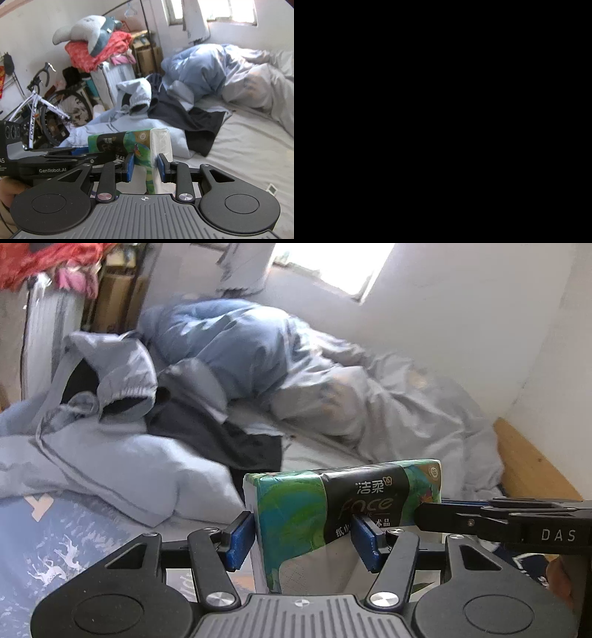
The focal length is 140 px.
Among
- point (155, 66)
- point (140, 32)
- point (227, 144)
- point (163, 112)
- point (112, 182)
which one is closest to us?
point (112, 182)

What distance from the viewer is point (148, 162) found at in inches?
5.01

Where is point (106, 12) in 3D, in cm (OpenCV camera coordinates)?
(-51.8, -144.3, 133.1)

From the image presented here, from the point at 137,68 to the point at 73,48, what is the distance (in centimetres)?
74.5

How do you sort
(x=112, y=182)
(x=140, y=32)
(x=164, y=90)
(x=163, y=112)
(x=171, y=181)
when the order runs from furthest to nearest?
1. (x=140, y=32)
2. (x=164, y=90)
3. (x=163, y=112)
4. (x=171, y=181)
5. (x=112, y=182)

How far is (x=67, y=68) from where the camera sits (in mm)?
1509

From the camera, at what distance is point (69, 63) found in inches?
60.42

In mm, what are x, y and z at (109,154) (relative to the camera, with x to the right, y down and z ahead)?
(-46, 39, 164)

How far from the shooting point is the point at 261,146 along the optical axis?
44.9cm

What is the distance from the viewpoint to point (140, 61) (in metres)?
1.403

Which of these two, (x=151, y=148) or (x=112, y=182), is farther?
(x=151, y=148)

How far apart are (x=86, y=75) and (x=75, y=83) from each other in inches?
9.20

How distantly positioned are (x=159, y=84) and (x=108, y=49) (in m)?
0.579

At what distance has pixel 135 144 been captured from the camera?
142 mm

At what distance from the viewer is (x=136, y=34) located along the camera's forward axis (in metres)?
1.235

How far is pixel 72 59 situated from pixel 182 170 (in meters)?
1.521

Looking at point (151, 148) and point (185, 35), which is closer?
point (151, 148)

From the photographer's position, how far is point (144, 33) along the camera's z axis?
1249 mm

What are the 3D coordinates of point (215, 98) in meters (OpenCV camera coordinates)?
(0.431, -0.148, 0.772)

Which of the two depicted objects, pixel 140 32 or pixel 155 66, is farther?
pixel 155 66

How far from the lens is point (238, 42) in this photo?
81.0cm

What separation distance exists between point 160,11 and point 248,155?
1538 millimetres

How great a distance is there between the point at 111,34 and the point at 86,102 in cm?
84.9
